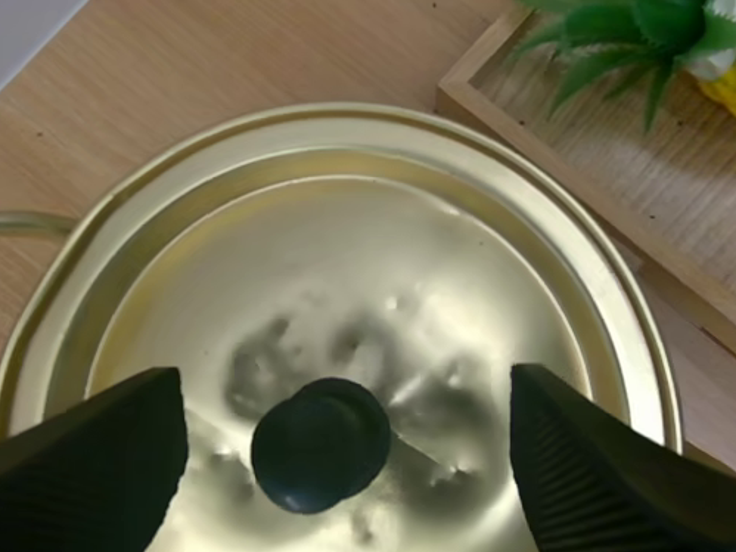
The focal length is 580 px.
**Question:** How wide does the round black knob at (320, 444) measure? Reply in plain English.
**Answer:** Best guess: 0.033 m.

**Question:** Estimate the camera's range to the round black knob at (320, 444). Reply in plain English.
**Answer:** It's 0.115 m away.

